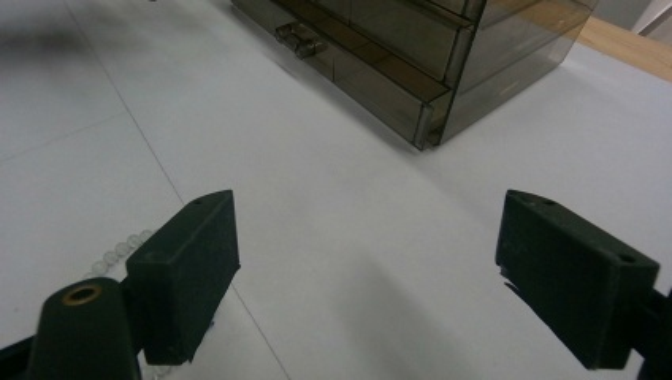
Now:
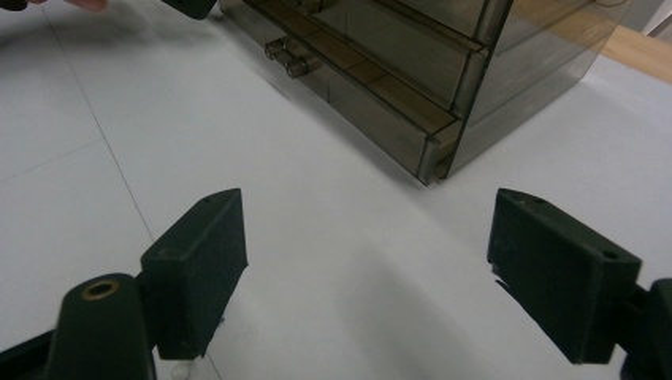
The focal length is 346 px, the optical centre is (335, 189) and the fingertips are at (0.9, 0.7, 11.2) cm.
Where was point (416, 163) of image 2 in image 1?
[413, 131]
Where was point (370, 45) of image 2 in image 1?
[372, 27]
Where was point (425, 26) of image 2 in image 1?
[420, 6]
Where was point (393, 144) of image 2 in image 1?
[392, 116]
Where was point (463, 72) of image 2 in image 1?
[453, 46]
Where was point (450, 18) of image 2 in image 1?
out of view
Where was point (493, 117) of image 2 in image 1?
[480, 90]
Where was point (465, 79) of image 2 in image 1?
[454, 53]
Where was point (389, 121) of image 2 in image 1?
[388, 94]
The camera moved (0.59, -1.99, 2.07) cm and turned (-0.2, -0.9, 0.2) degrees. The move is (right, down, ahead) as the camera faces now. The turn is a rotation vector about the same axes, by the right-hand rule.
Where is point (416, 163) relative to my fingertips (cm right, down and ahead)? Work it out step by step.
Same point in image 1: (413, 131)
Lens distortion: small
Without the rotation = (413, 131) rotated by (0.2, 0.9, -0.2) degrees = (419, 129)
Disparity in y = 129 - 163 = -34 px
Pixels from centre = 129 - 189 = -60 px
Depth = (focal length * move down - pixels from centre * move ahead) / disparity = (346 * (-1.99) - (-60) * 2.07) / (-34) = (-688.54 - (-124.2)) / (-34) = -564.34 / (-34) = 16.6 cm
Right of the camera = (x - centre x) * depth / focal length = (416 - 335) * 16.6 / 346 = 3.9 cm
Down from the camera = (y - centre y) * depth / focal length = (163 - 189) * 16.6 / 346 = -1.2 cm
Offset = (right, down, depth) - fingertips = (3.9, -1.2, 16.6) - (0.9, 0.7, 11.2) = (3.0, -1.9, 5.4) cm
If I closed now, would that point be between the fingertips? no
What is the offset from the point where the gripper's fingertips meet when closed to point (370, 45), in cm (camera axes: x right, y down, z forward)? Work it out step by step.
Same point in image 1: (372, 27)
Lens distortion: small
Without the rotation = (372, 27) rotated by (0.2, 0.9, -0.2) degrees = (377, 25)
Disparity in y = 25 - 45 = -20 px
Pixels from centre = 25 - 189 = -164 px
Depth = (focal length * move down - pixels from centre * move ahead) / disparity = (346 * (-1.99) - (-164) * 2.07) / (-20) = (-688.54 - (-339.48)) / (-20) = -349.06 / (-20) = 17.5 cm
Right of the camera = (x - centre x) * depth / focal length = (370 - 335) * 17.5 / 346 = 1.8 cm
Down from the camera = (y - centre y) * depth / focal length = (45 - 189) * 17.5 / 346 = -7.3 cm
Offset = (right, down, depth) - fingertips = (1.8, -7.3, 17.5) - (0.9, 0.7, 11.2) = (0.9, -8.0, 6.3) cm
If I closed now, would that point be between the fingertips? no
